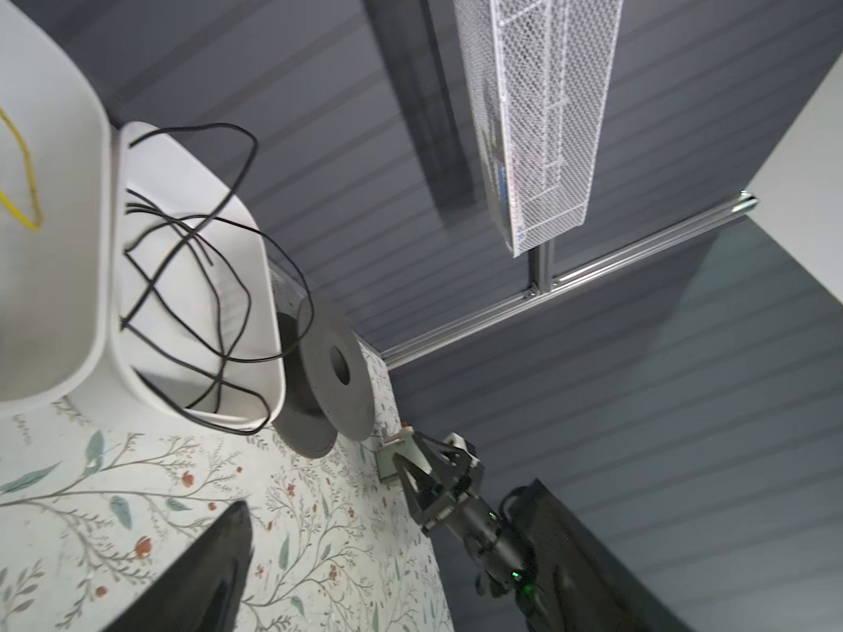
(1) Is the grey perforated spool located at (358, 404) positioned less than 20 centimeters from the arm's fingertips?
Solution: no
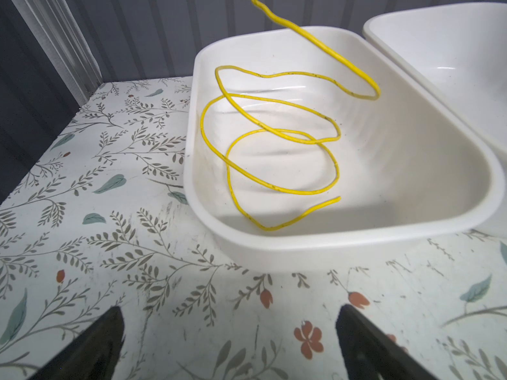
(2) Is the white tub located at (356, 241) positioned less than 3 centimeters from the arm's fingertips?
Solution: no
